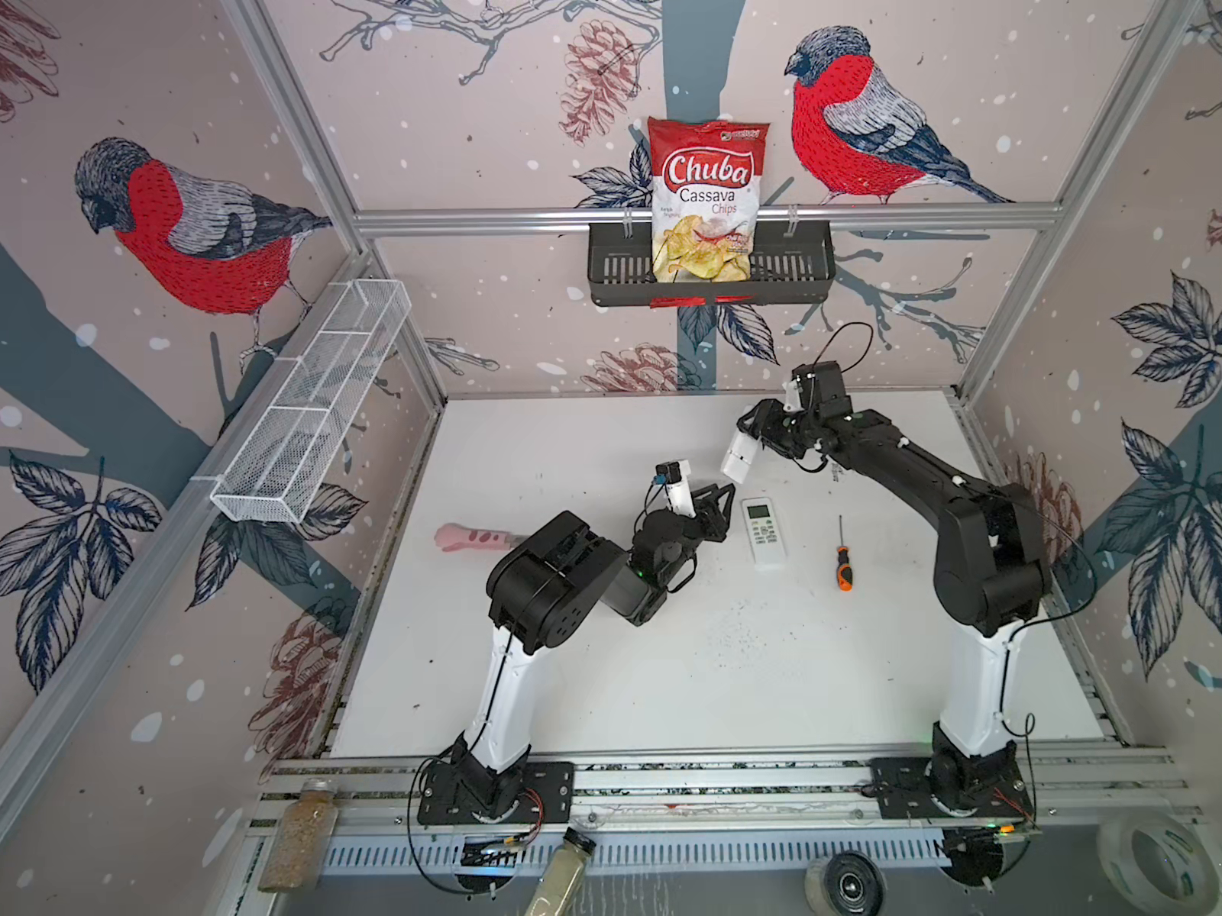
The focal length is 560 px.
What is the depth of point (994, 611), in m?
0.54
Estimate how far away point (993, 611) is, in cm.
54.0
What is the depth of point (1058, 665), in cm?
87.0
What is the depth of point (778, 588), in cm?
94.8
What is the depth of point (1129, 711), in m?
0.85
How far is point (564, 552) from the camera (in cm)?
63.2
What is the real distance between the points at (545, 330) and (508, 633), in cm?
73.1
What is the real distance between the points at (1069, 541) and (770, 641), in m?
0.56
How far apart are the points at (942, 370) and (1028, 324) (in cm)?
18.7
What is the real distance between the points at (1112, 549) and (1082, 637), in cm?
17.4
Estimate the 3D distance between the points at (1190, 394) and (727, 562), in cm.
68.5
